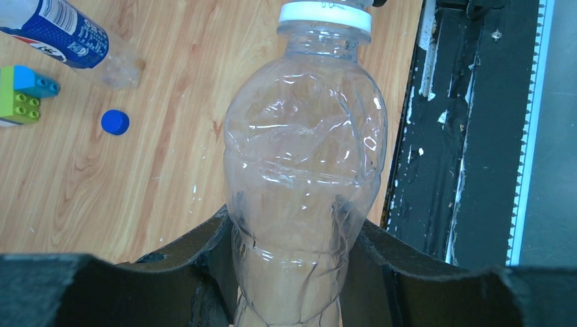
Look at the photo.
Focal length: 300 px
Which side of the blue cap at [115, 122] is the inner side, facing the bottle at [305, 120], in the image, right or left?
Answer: Right
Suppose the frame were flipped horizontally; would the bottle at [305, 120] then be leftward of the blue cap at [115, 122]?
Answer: Yes
